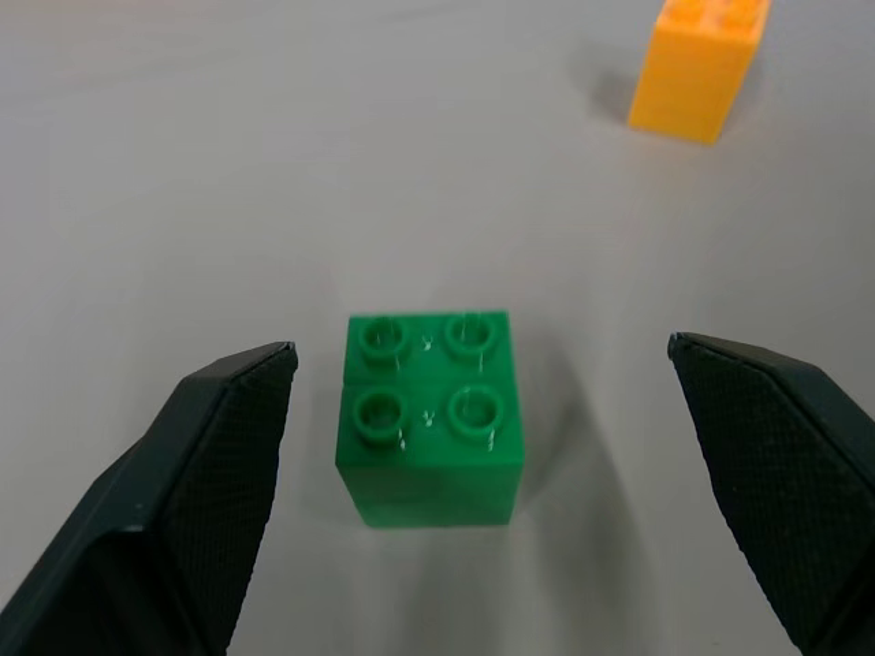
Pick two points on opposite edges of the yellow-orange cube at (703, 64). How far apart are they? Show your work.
Physical size: about 3.2 cm
Opposite edges: (648, 49), (745, 76)
Size in the image = sqrt((745 - 648)^2 + (76 - 49)^2) = 101 px
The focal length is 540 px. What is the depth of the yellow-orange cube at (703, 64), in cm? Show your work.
Depth = focal length * physical size / size in the image = 540 * 3.2 / 101 = 17.1 cm
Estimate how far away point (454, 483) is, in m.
0.10
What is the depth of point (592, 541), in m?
0.12
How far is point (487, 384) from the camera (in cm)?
10.3
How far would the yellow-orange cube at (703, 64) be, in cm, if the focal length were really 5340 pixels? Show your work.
Depth = focal length * physical size / size in the image = 5340 * 3.2 / 101 = 169.2 cm
